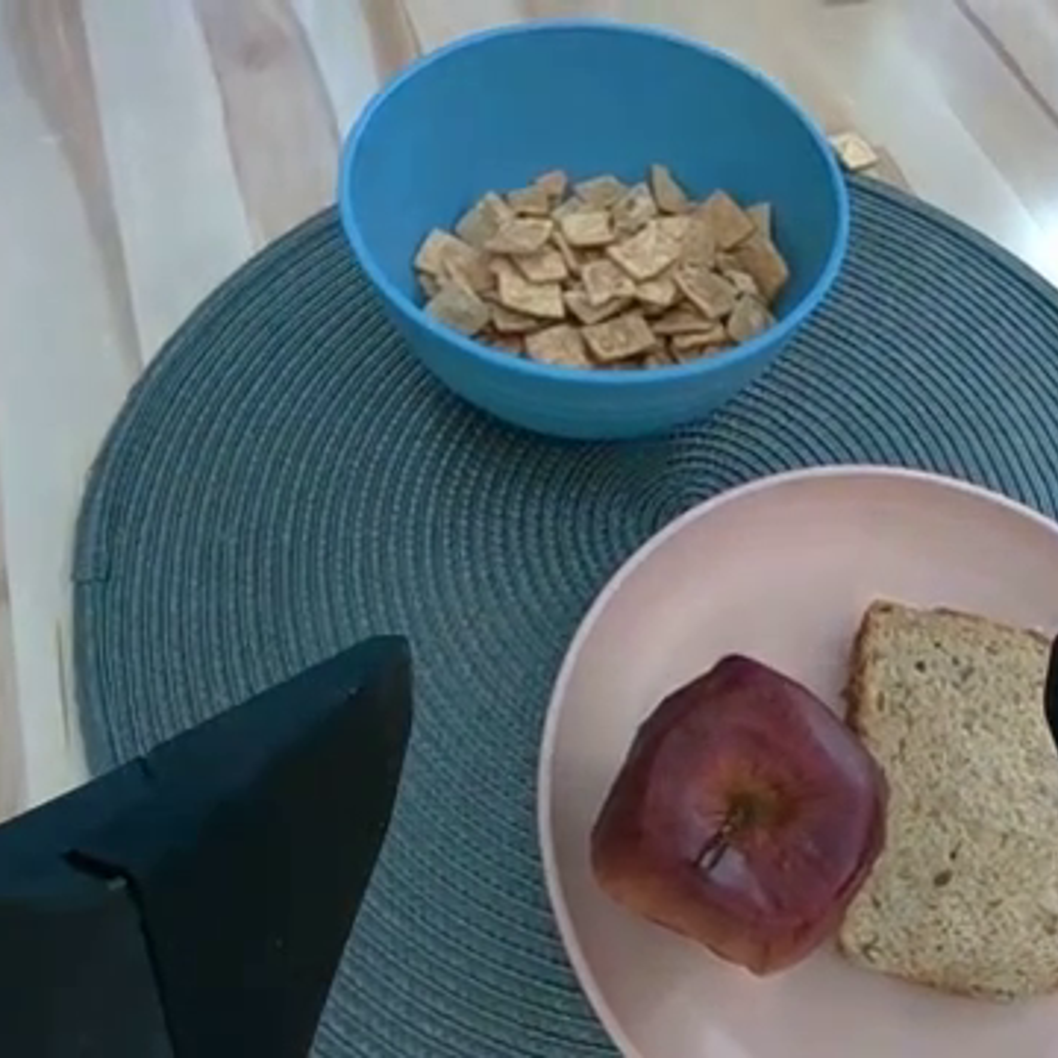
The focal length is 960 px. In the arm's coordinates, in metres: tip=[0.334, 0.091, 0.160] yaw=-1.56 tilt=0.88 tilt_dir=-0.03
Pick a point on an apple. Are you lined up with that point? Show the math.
Apple: at (736, 839)
Where the gripper would land, going straight down: (698, 849)
Gap right in the picture ≈ 0.008 m
Gap up in the picture ≈ 0.002 m
Picture right, in the arm's axes = (cos(yaw), sin(yaw)) = (cos(-1.56), sin(-1.56)) = (0.011, -1.000)
Picture up, in the arm's axes = (-sin(yaw), cos(yaw)) = (1.000, 0.011)
Move = gap right · picture right + gap up · picture up = 0.008 · (0.011, -1.000) + 0.002 · (1.000, 0.011) = (0.002, -0.008) m
Goal = tip + move = (0.334, 0.091) + (0.002, -0.008) = (0.336, 0.083) m
Length of the move = √(0.002² + (-0.008)²) = 0.008 m
Lined up (within 0.02 m)? 0.008 < 0.02, so yes
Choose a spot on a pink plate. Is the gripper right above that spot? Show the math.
Pink plate: at (756, 577)
Where the gripper would land, going straight down: (698, 849)
Gap right in the picture ≈ 0.024 m
Gap up in the picture ≈ 0.094 m
Picture right, in the arm's axes = (cos(yaw), sin(yaw)) = (cos(-1.56), sin(-1.56)) = (0.011, -1.000)
Picture up, in the arm's axes = (-sin(yaw), cos(yaw)) = (1.000, 0.011)
Move = gap right · picture right + gap up · picture up = 0.024 · (0.011, -1.000) + 0.094 · (1.000, 0.011) = (0.094, -0.023) m
Goal = tip + move = (0.334, 0.091) + (0.094, -0.023) = (0.428, 0.068) m
Length of the move = √(0.094² + (-0.023)²) = 0.097 m
Lined up (within 0.02 m)? 0.097 ≥ 0.02, so no
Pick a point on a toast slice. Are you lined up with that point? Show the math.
Toast slice: at (991, 915)
Where the gripper would land, going straight down: (698, 849)
Gap right in the picture ≈ 0.080 m
Gap up in the picture ≈ -0.004 m
Picture right, in the arm's axes = (cos(yaw), sin(yaw)) = (cos(-1.56), sin(-1.56)) = (0.011, -1.000)
Picture up, in the arm's axes = (-sin(yaw), cos(yaw)) = (1.000, 0.011)
Move = gap right · picture right + gap up · picture up = 0.080 · (0.011, -1.000) + (-0.004) · (1.000, 0.011) = (-0.003, -0.080) m
Goal = tip + move = (0.334, 0.091) + (-0.003, -0.080) = (0.331, 0.011) m
Length of the move = √((-0.003)² + (-0.080)²) = 0.080 m
Lined up (within 0.02 m)? 0.080 ≥ 0.02, so no
